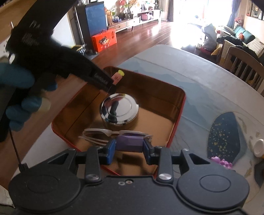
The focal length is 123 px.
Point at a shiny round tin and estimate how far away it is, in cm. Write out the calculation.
Location: (119, 110)
Edge pixels: (99, 106), (138, 112)
Apparent span = sqrt((138 - 99)**2 + (112 - 106)**2) = 39 px
Physical span ~ 7.5 cm
Depth = focal length * physical span / apparent span = 123 * 7.5 / 39 = 23.7 cm
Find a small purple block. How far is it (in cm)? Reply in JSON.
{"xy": [129, 143], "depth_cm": 14.4}
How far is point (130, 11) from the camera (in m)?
2.181
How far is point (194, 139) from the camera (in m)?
0.216
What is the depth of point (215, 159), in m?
0.161
